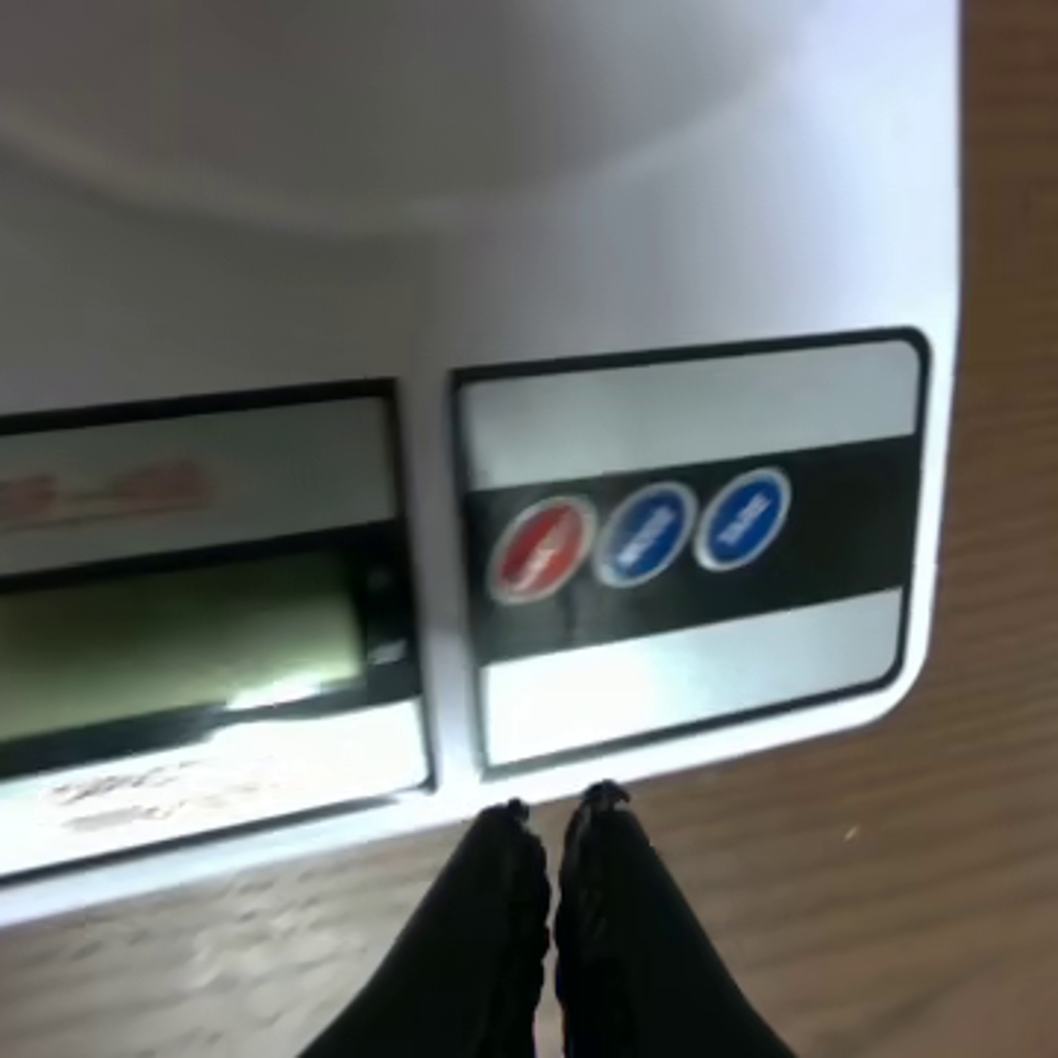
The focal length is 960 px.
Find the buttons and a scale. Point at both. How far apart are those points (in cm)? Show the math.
Buttons: at (642, 530), depth ≈ 12.6 cm
Scale: at (207, 268), depth ≈ 10.0 cm
Difference in the image plane ≈ 5.5 cm
Depth difference = 12.6 - 10.0 = 2.6 cm
Total distance = √(difference in the image plane² + depth difference²) = √(5.5² + 2.6²) = 6.1 cm
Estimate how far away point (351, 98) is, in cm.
9.0
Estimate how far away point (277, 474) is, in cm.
10.9
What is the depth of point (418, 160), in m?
0.094
